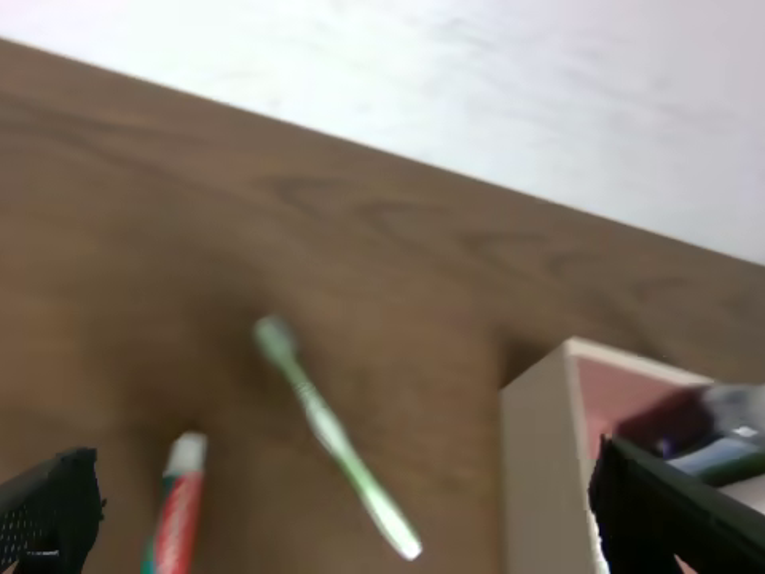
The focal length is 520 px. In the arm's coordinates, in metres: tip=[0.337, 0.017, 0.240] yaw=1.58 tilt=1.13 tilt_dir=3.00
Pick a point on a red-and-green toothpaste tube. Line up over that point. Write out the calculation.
Red-and-green toothpaste tube: pixel (180, 503)
Spot straight below the gripper: below the picture
Offset right in the picture: about -0.018 m
Offset up in the picture: about 0.048 m
Picture right, in the arm's axes = (cos(yaw), sin(yaw)) = (cos(1.58), sin(1.58)) = (-0.009, 1.000)
Picture up, in the arm's axes = (-sin(yaw), cos(yaw)) = (-1.000, -0.009)
Move = offset right * picture right + offset up * picture up = -0.018 * (-0.009, 1.000) + 0.048 * (-1.000, -0.009) = (-0.048, -0.018) m
Goal = tip + move = (0.337, 0.017) + (-0.048, -0.018) = (0.289, -0.001) m
Length of the move = sqrt((-0.048)^2 + (-0.018)^2) = 0.051 m
Lined up before the move (within 0.02 m)? 0.051 >= 0.02, so no
